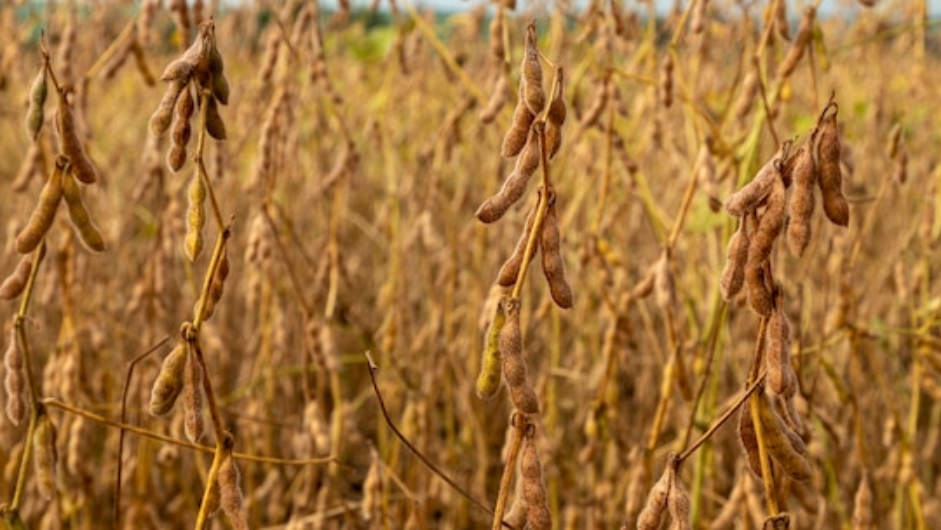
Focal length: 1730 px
How much is the width of the seed pod cluster at 783,210? Reply in plain English.
It measures about 0.037 m.

wondering how long the dry soybean pod at 764,250 is
Reply in plain English.
It's about 0.047 m long.

What length does the seed pod cluster at 783,210 have? Reply in plain English.
I make the seed pod cluster at 783,210 about 0.075 m.

What's the range from the camera to the seed pod cluster at 783,210? Reply in plain English.
Estimated at 0.578 m.

